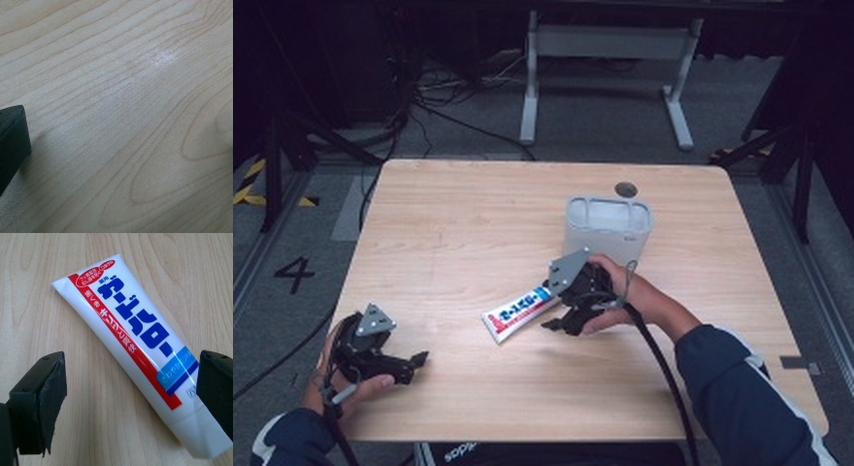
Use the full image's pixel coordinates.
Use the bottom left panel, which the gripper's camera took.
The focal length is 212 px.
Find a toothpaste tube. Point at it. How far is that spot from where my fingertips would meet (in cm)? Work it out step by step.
Where the fingertips would meet: at (130, 361), depth ≈ 11.2 cm
Toothpaste tube: at (137, 349), depth ≈ 12.6 cm
Forward = object depth - fingertip depth = 12.6 - 11.2 = 1.4 cm
Right of the fingertips ≈ 0.5 cm
Down from the fingertips ≈ -0.6 cm
Total distance = √(forward² + right² + down²) = √(1.4² + 0.5² + (-0.6)²) = 1.6 cm
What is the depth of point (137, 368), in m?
0.128
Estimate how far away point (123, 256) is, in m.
0.185
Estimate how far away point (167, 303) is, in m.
0.178
